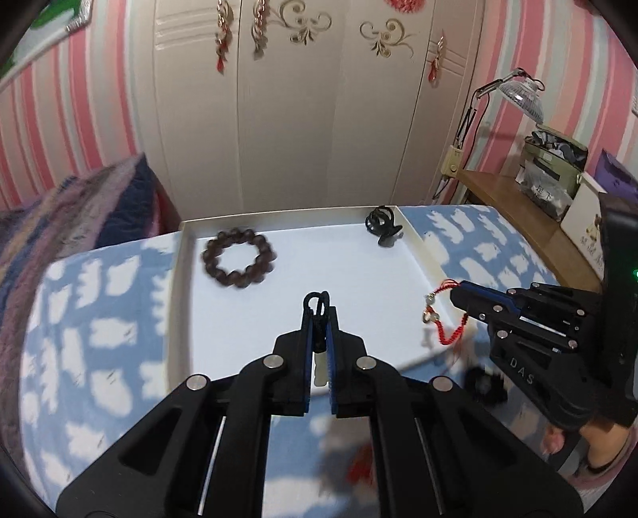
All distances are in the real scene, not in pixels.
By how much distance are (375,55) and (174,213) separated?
111.3 cm

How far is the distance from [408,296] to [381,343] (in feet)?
0.26

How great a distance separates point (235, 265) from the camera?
301 millimetres

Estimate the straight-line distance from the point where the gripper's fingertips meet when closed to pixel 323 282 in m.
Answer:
0.17

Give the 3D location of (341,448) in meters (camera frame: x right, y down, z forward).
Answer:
(0.021, 0.177, 0.173)

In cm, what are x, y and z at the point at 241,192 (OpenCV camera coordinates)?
(-34.3, -27.5, 103.8)

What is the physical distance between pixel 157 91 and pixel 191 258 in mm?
775

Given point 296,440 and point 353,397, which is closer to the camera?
point 353,397

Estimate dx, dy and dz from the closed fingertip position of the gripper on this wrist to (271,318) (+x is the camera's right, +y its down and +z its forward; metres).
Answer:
(-0.051, 0.035, 0.129)

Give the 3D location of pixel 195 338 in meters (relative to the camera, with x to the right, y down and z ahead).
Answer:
(-0.131, 0.090, 0.228)

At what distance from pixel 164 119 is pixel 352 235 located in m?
0.84

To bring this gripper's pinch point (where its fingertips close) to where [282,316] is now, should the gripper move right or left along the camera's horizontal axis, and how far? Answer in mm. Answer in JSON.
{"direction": "left", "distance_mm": 40}

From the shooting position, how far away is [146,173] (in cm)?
77.2

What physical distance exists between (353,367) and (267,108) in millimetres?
967

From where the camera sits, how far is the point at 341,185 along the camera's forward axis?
3.891 feet

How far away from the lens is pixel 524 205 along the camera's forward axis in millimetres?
602

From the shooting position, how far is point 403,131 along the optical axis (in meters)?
1.04

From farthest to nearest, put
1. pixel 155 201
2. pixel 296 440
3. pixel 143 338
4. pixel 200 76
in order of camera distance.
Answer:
pixel 155 201 → pixel 200 76 → pixel 143 338 → pixel 296 440

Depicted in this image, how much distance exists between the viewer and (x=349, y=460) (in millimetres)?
164

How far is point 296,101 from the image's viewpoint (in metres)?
0.82

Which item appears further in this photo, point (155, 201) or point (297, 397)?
point (155, 201)

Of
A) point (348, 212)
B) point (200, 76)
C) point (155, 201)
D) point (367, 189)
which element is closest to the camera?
point (348, 212)

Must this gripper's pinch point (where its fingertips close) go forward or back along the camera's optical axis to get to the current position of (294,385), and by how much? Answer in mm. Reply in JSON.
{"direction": "back", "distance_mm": 64}

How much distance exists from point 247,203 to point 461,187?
1062 mm

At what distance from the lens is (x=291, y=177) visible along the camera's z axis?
1.07 metres

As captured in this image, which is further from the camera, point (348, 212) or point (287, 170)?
point (287, 170)

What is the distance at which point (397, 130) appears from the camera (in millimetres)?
1029
